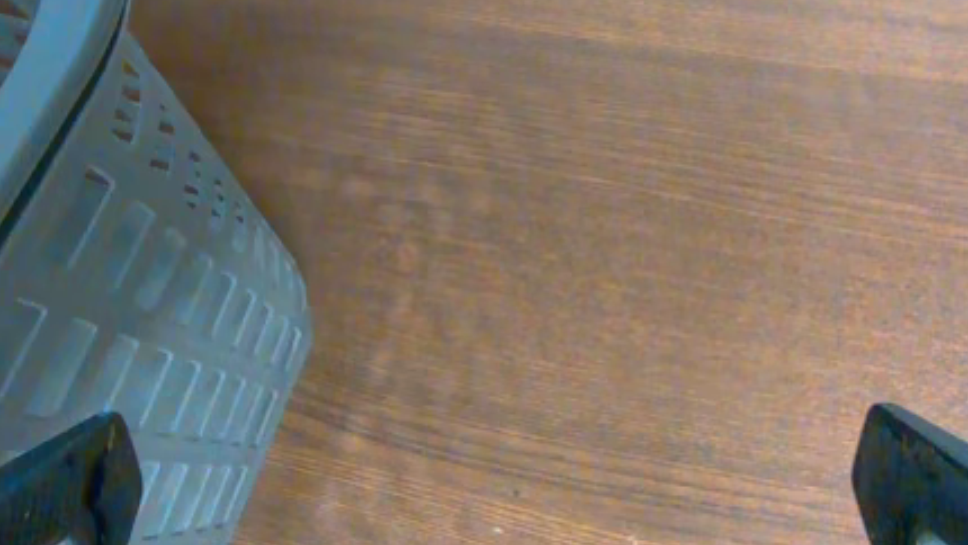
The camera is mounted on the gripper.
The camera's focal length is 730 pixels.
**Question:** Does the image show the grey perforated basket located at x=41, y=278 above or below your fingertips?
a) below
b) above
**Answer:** b

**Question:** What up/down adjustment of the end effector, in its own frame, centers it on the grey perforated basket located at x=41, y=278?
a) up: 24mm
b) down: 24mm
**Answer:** b

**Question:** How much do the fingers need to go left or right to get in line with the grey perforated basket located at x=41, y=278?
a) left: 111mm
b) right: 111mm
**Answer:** a

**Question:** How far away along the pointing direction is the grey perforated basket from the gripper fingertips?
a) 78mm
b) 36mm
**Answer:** a

